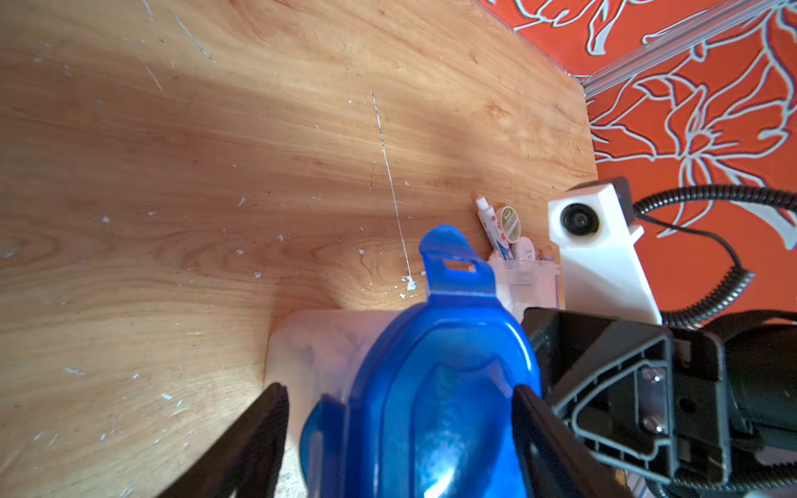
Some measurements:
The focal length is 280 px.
- How distant is the blue lid from the gripper fingertips? No need to be exact.
- That's about 16 millimeters.
